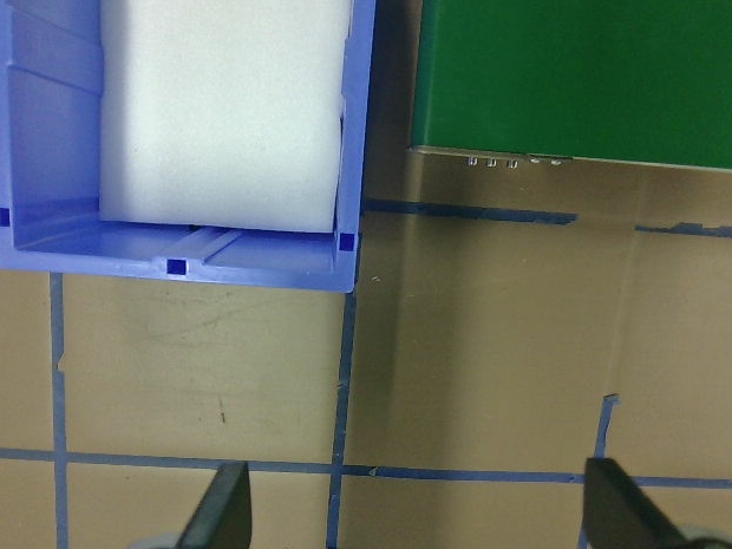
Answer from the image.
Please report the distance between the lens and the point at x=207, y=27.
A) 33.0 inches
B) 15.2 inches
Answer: B
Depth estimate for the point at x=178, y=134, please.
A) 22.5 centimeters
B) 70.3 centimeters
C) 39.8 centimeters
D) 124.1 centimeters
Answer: C
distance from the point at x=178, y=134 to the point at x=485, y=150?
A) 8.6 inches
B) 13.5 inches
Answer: A
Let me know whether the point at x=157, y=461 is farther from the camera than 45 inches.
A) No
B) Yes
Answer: A
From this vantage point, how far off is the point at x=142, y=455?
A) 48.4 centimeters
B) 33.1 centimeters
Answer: A
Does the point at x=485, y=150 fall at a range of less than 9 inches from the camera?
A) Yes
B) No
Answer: B
